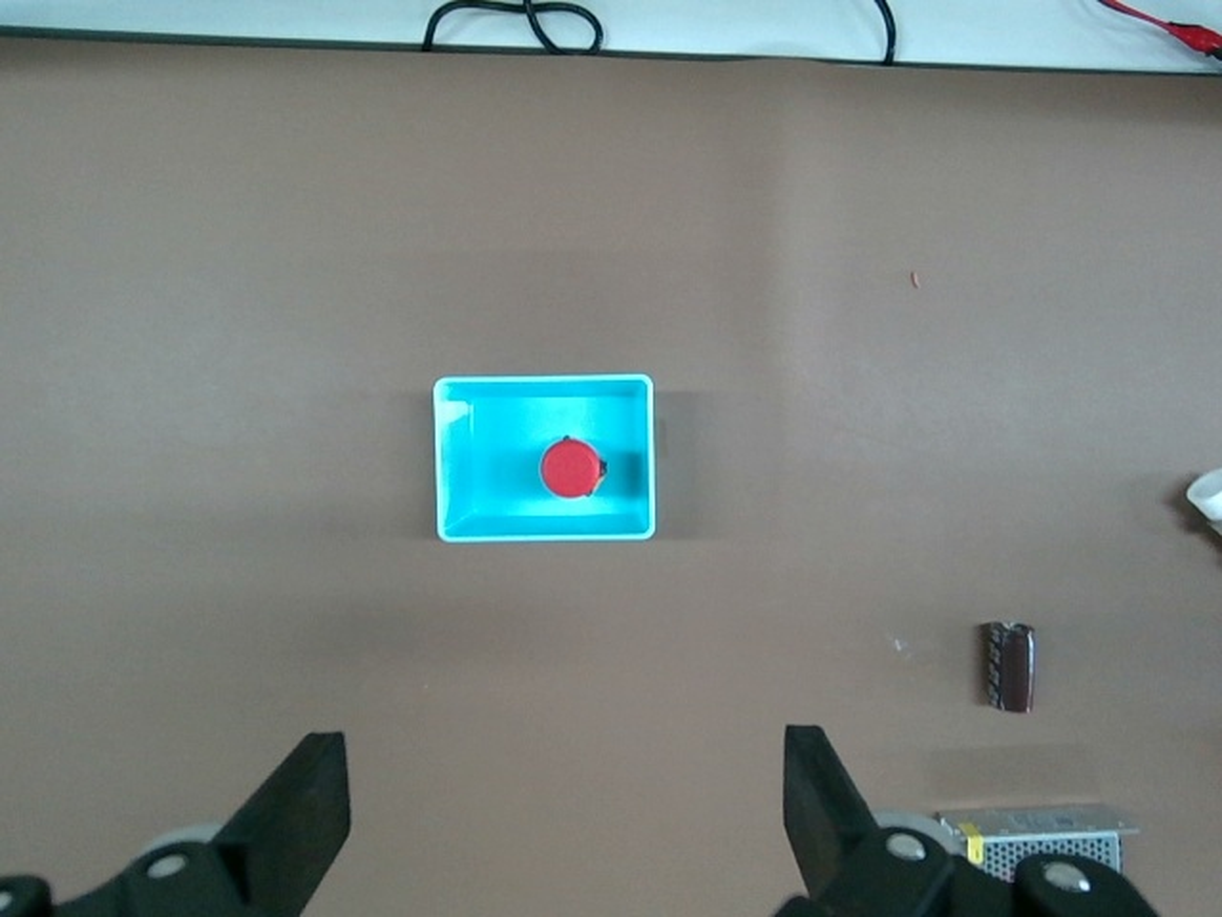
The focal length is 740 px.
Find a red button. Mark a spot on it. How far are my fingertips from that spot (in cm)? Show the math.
Where the fingertips would meet: pixel (570, 746), depth ≈ 16.4 cm
Red button: pixel (569, 469), depth ≈ 47.9 cm
Ahead = object depth - fingertip depth = 47.9 - 16.4 = 31.5 cm
Right of the fingertips ≈ -2.0 cm
Down from the fingertips ≈ -6.1 cm
Total distance = √(ahead² + right² + down²) = √(31.5² + (-2.0)² + (-6.1)²) = 32.1 cm
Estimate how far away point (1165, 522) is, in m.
0.55
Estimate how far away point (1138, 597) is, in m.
0.56
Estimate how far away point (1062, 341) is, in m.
0.55
